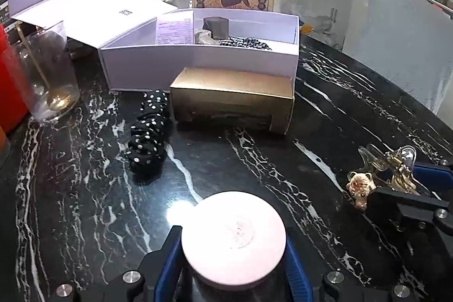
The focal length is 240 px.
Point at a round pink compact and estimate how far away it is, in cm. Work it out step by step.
Pixel: (233, 241)
Endpoints: (181, 240), (286, 238)
Size in the image = sqrt((286 - 181)^2 + (240 - 238)^2) = 105 px
Actual size: about 4.8 cm
Distance = focal length * actual size / size in the image = 240 * 4.8 / 105 = 11.0 cm
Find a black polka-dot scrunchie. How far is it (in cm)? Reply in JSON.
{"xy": [148, 130], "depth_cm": 16.5}
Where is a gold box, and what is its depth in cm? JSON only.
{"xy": [232, 100], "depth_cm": 17.9}
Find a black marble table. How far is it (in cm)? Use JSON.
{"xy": [79, 199], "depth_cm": 15.2}
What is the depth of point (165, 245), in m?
0.099
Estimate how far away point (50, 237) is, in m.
0.128
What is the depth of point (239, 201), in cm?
11.5
